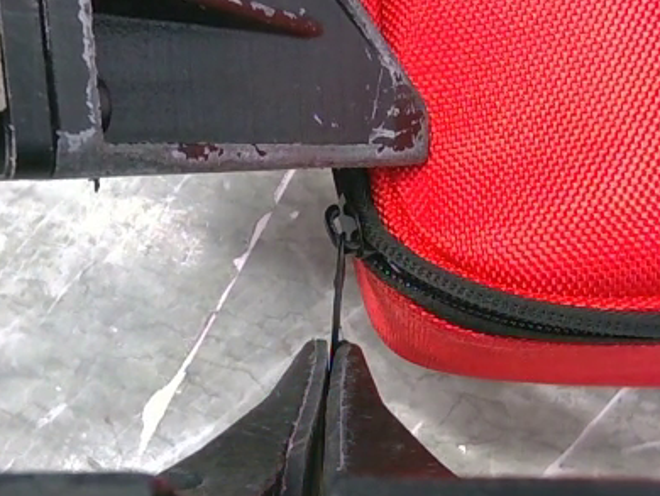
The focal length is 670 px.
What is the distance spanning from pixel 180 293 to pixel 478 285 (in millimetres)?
128

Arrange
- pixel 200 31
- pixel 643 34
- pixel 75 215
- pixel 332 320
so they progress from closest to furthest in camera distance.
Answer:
pixel 200 31 < pixel 643 34 < pixel 332 320 < pixel 75 215

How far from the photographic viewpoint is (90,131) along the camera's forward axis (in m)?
0.078

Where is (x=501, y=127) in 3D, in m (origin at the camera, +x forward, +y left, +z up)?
(0.134, -0.035, 0.024)

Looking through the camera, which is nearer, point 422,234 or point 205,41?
point 205,41

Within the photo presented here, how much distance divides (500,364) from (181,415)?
0.349 ft

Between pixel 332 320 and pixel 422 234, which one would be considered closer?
pixel 422 234

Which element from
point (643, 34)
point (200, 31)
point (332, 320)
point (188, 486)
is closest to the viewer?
point (188, 486)

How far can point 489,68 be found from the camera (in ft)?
0.453

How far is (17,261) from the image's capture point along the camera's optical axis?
23.6 cm

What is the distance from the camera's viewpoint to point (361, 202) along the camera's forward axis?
5.41 inches

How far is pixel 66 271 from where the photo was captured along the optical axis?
233 mm

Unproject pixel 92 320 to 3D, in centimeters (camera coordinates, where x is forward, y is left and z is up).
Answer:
(22.7, 8.0, -2.5)

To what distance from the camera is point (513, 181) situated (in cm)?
13.1

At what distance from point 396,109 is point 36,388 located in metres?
0.161

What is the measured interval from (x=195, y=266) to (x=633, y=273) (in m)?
0.149

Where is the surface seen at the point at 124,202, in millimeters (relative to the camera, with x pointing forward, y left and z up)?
(239, 73, 16)

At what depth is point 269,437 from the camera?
3.58 inches

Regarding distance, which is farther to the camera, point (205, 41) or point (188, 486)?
point (205, 41)

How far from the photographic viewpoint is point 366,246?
138mm

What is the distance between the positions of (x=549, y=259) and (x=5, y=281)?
0.618 feet

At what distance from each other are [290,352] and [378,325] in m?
0.039

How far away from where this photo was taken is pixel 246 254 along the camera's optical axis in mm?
230
